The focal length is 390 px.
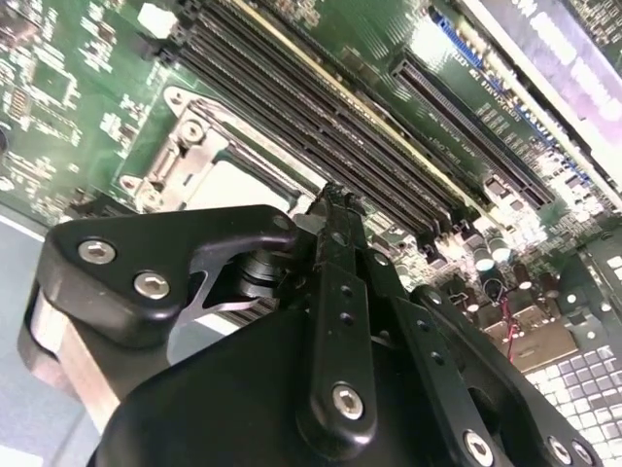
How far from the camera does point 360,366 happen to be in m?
0.07

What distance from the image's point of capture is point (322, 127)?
0.514 feet

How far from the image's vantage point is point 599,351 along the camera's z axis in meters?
0.17

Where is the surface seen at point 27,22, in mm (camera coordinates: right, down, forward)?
(-106, -79, 144)

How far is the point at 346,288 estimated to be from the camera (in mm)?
92

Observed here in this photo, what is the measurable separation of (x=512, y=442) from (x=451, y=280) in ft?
0.43

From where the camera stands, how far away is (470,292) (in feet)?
0.68

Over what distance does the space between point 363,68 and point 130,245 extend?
108 mm

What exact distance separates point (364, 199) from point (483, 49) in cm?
11.0

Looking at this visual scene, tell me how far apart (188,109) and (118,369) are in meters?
0.12

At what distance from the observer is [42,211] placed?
208 mm

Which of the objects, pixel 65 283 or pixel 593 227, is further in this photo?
pixel 593 227

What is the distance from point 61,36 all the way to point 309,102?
9.8cm

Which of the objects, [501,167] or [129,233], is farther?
[501,167]

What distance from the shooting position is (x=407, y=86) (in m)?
0.14

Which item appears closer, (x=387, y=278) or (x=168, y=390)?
(x=168, y=390)

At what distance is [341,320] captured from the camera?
0.08 metres

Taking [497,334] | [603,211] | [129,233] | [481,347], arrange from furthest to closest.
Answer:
[497,334] → [603,211] → [481,347] → [129,233]

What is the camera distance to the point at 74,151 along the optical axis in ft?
0.59

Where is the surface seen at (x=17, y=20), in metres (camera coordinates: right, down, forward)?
(-0.108, -0.078, 0.141)

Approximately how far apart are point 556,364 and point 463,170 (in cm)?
10.8

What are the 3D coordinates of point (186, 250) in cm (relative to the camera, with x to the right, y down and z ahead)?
(-2.6, 0.4, 8.2)

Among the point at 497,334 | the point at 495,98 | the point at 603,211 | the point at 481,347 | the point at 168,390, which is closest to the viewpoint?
the point at 168,390
